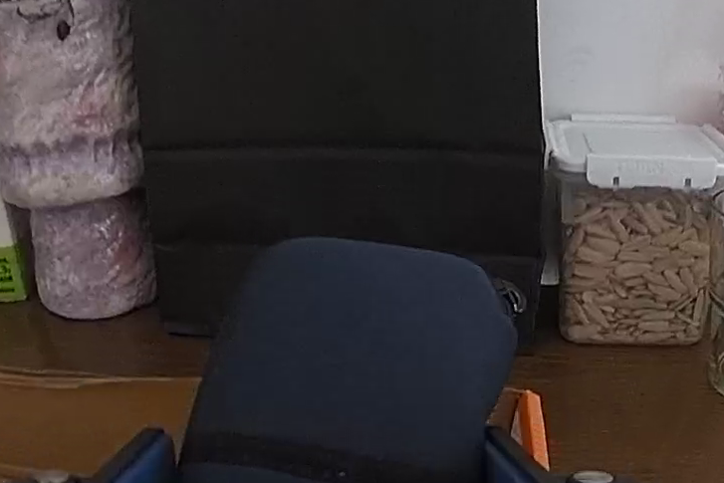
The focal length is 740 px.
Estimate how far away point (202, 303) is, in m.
0.509
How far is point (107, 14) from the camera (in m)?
0.474
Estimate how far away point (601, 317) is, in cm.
44.5
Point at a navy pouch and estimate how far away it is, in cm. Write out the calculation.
Pixel: (353, 405)
Edges: (186, 431), (483, 480)
Size in the image = √((483 - 186)² + (480 - 431)²) = 301 px
Actual size ≈ 5.1 cm
Depth = focal length × actual size / size in the image = 740 × 5.1 / 301 = 12.5 cm
